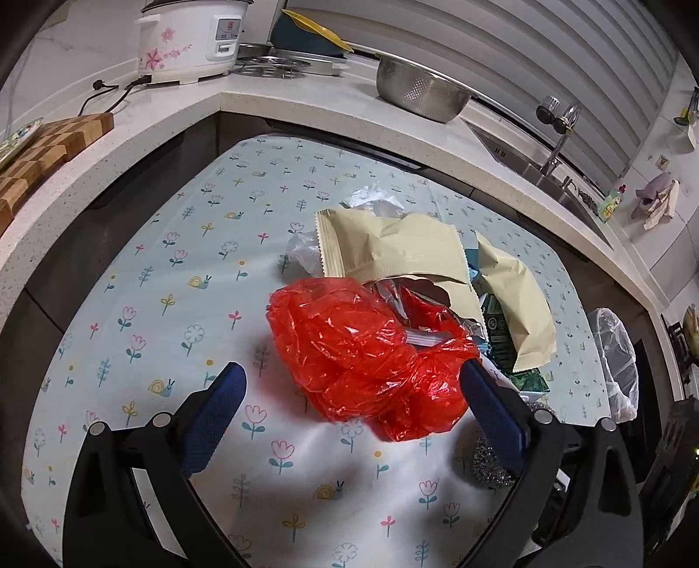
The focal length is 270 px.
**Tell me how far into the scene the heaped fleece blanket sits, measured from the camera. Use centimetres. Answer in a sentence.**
I can't tell, because I don't see any heaped fleece blanket.

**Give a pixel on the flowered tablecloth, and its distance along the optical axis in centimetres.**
153,306, 17.9 cm

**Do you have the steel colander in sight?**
yes

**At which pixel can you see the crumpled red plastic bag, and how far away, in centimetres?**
362,349, 12.3 cm

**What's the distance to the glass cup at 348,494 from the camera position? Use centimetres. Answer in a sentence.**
I can't see the glass cup here.

